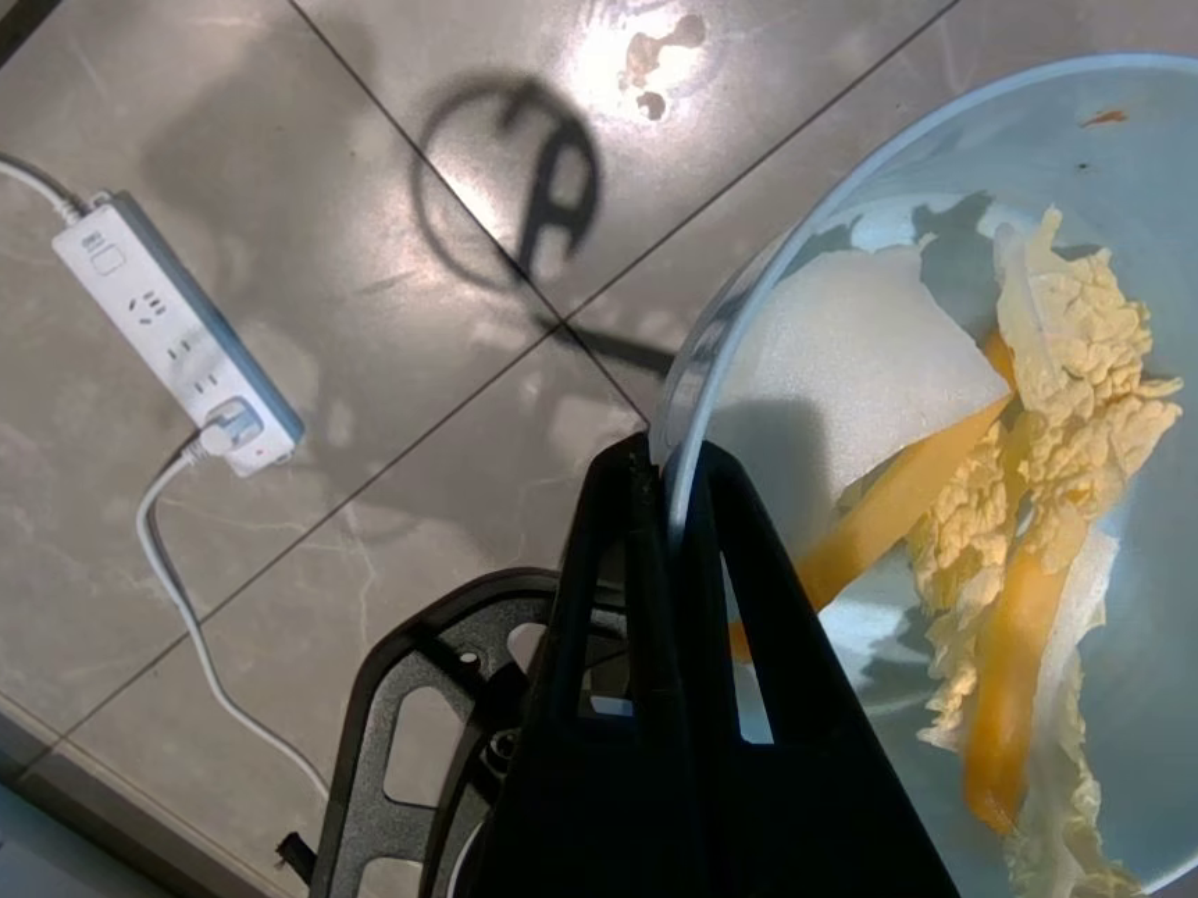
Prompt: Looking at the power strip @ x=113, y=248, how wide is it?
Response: approximately 6.3 centimeters

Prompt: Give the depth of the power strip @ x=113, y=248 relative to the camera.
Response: approximately 63.9 centimeters

